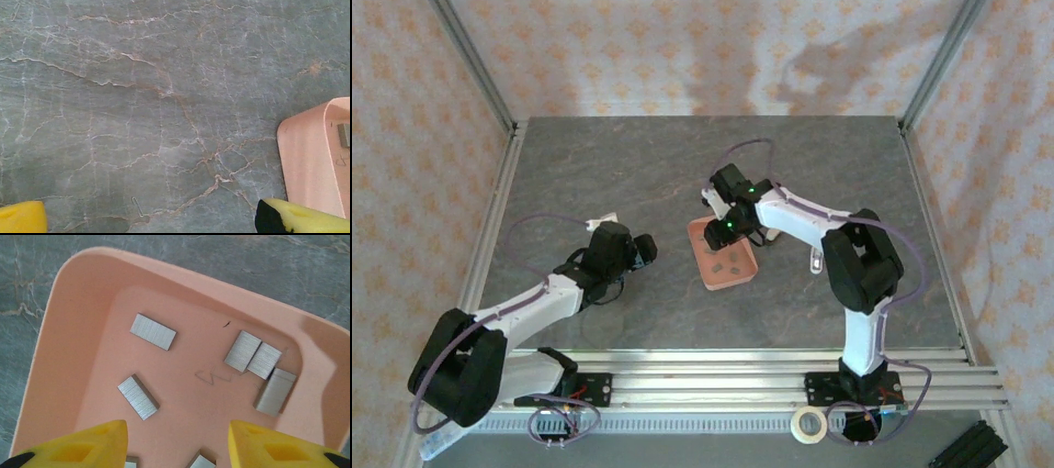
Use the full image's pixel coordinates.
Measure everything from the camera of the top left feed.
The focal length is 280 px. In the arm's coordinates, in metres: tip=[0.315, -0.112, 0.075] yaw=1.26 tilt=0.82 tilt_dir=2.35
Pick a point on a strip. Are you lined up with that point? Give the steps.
Strip: at (349, 135)
Going straight down, the gripper lands at: (99, 204)
Gap right in the image ≈ 0.217 m
Gap up in the image ≈ 0.049 m
Image right, in the arm's axes = (cos(yaw), sin(yaw)) = (cos(1.26), sin(1.26)) = (0.306, 0.952)
Image up, in the arm's axes = (-sin(yaw), cos(yaw)) = (-0.952, 0.306)
Move = gap right × image right + gap up × image up = 0.217 × (0.306, 0.952) + 0.049 × (-0.952, 0.306) = (0.020, 0.222) m
Target = tip + move = (0.315, -0.112) + (0.020, 0.222) = (0.335, 0.110) m
Distance to move = √(0.020² + 0.222²) = 0.223 m
Lined up (within 0.02 m)? 0.223 ≥ 0.02, so no
